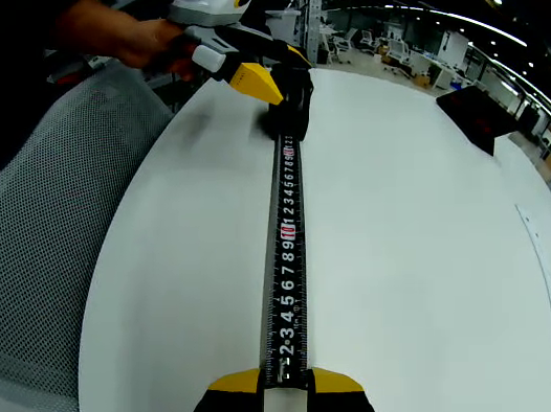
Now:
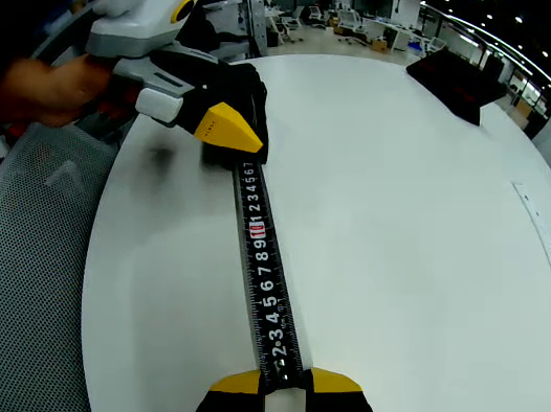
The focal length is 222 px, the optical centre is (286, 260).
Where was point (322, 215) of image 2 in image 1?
[340, 186]
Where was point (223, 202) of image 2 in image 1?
[263, 163]
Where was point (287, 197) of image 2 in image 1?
[315, 169]
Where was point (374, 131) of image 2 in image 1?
[395, 140]
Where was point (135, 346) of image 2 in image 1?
[154, 255]
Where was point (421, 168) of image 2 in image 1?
[429, 174]
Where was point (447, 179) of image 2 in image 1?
[452, 186]
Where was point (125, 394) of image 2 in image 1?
[125, 298]
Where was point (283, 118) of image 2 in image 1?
[322, 118]
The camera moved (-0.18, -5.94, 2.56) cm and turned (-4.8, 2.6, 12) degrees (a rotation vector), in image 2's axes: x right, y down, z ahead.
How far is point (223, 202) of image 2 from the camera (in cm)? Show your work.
Match in image 1: (263, 163)
Lens distortion: too large to triangulate
Estimated depth ≈ 17.4 cm
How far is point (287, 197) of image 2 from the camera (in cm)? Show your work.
Match in image 1: (315, 169)
Lens distortion: too large to triangulate
Estimated depth ≈ 17.3 cm
